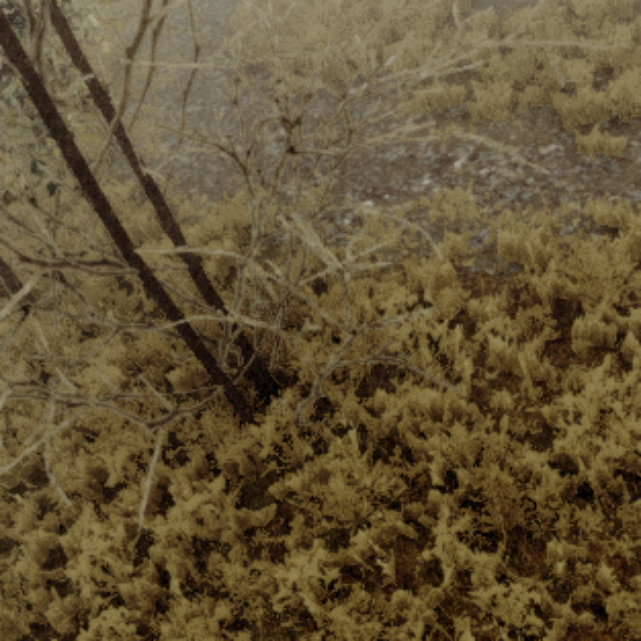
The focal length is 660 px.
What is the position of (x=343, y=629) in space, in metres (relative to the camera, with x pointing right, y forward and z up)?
(0.15, 4.25, -1.97)

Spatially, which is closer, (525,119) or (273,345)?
(273,345)

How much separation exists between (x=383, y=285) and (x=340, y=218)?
1.69 m

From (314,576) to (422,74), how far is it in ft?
11.2

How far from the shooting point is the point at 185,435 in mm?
5984

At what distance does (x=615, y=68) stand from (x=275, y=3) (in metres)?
6.25

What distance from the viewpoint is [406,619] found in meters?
4.41

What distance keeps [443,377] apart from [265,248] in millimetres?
3058

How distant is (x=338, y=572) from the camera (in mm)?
4918

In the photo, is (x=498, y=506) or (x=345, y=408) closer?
(x=498, y=506)

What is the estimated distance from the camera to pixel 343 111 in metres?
3.27

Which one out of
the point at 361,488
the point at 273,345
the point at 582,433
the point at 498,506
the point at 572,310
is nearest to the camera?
the point at 498,506

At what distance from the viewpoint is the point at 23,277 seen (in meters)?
7.94

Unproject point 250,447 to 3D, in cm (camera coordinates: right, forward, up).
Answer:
(-61, 584, -111)

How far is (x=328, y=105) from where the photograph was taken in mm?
9933

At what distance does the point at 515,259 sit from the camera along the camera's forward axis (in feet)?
21.4

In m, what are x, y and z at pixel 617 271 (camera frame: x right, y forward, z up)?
(2.46, 5.37, 0.41)

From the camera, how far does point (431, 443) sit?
507 cm

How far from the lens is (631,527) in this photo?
14.7 ft

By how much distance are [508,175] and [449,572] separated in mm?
4782

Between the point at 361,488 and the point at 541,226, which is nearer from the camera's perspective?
the point at 361,488

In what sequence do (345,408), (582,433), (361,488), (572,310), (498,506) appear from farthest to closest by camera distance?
(572,310), (345,408), (361,488), (582,433), (498,506)

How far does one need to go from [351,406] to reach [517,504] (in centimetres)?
160
